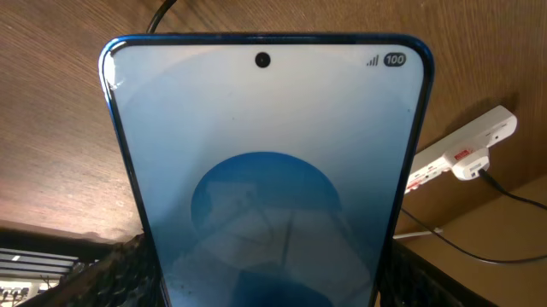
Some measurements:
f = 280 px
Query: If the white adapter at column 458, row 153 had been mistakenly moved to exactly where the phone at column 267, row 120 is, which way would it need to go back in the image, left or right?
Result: Right
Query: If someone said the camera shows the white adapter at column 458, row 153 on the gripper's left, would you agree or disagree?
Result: Disagree
